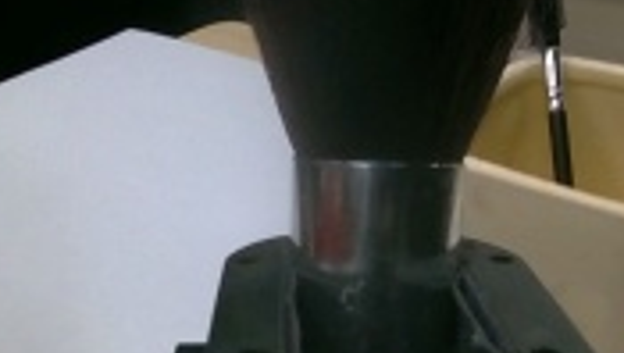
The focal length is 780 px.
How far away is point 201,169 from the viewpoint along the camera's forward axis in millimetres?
448

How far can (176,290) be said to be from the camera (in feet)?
1.147

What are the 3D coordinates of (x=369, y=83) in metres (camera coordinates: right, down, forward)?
(0.005, -0.008, 0.069)

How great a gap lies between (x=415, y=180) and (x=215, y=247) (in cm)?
31.1

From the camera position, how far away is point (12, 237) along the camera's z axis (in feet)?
1.323

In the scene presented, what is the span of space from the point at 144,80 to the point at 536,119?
36.8 centimetres

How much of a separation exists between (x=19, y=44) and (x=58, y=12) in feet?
0.231

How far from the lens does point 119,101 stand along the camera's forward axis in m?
0.543

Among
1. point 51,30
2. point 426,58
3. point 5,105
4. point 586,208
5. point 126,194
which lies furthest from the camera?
point 51,30

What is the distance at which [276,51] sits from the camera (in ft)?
0.236

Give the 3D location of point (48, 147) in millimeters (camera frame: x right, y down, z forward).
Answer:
(-167, -18, 492)

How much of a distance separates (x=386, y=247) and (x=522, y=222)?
5.36 inches

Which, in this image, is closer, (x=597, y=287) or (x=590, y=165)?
(x=597, y=287)

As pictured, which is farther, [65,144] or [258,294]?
[65,144]

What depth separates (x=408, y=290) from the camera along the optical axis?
0.077 m

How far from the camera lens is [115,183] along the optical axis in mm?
443

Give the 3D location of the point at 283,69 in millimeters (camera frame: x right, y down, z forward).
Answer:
(-3, -10, 72)

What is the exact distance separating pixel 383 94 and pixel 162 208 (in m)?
0.355

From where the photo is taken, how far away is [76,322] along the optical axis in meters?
0.336

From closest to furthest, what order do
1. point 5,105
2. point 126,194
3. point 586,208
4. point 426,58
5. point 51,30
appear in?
point 426,58 → point 586,208 → point 126,194 → point 5,105 → point 51,30

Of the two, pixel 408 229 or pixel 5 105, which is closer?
pixel 408 229

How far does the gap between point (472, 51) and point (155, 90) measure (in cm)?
50.3

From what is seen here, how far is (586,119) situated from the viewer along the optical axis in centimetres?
26.3
